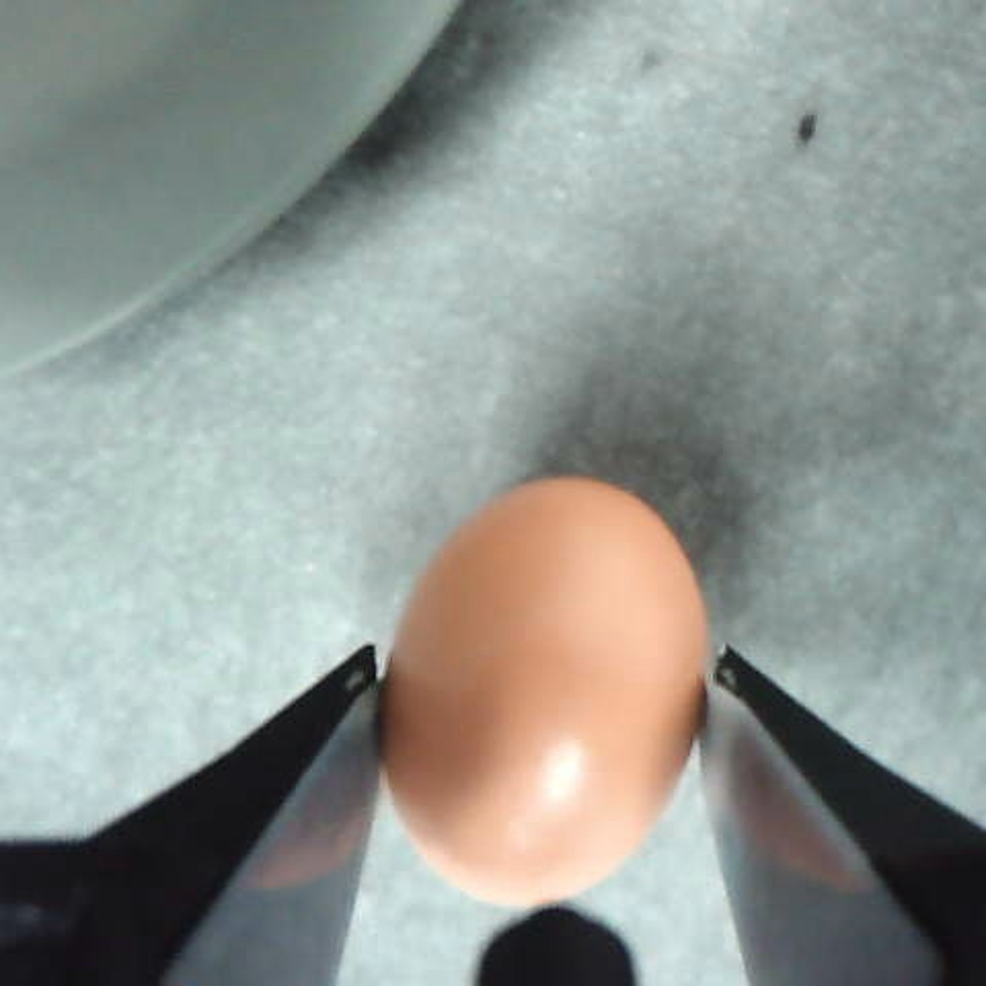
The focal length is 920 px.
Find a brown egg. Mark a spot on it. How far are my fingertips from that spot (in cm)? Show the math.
Where the fingertips would meet: at (541, 668), depth: about 13.4 cm
Brown egg: at (547, 678), depth: about 10.7 cm
Forward = object depth - fingertip depth = 10.7 - 13.4 = -2.7 cm
Right of the fingertips: about 0.1 cm
Down from the fingertips: about -0.4 cm
Distance = sqrt(forward^2 + right^2 + down^2) = sqrt((-2.7)^2 + 0.1^2 + (-0.4)^2) = 2.7 cm
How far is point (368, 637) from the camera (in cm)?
15.4
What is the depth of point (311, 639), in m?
0.156
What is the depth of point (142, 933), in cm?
6.5
